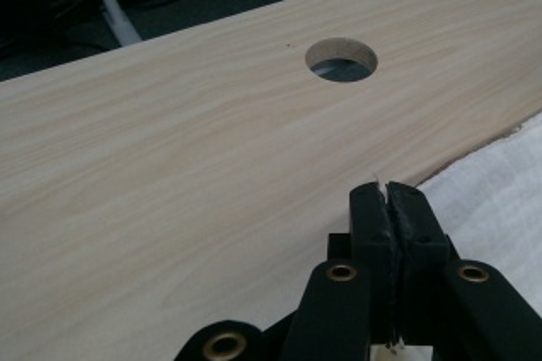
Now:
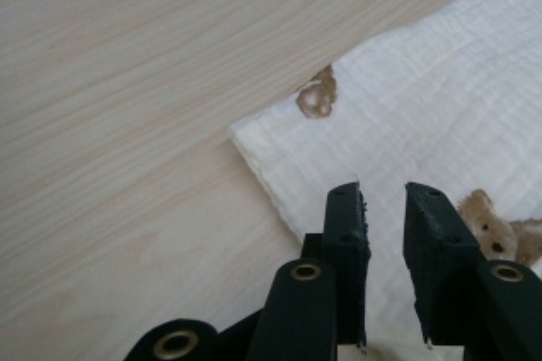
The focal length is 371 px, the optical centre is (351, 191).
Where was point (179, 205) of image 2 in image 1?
out of view
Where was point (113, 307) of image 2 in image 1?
out of view
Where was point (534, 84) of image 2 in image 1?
out of view
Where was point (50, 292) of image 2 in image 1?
out of view
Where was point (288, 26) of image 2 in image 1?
hidden
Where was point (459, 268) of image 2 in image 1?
on the gripper
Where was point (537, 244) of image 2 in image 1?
out of view
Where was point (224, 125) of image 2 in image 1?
out of view
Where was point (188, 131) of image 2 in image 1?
out of view
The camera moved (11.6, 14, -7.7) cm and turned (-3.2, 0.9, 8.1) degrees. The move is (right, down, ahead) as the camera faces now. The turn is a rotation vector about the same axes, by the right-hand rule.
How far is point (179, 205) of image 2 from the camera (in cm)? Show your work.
In image 1: out of view, so can't triangulate
Depth ≈ 17.5 cm
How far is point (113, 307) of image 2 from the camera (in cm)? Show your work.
In image 1: out of view, so can't triangulate
Depth ≈ 15.0 cm
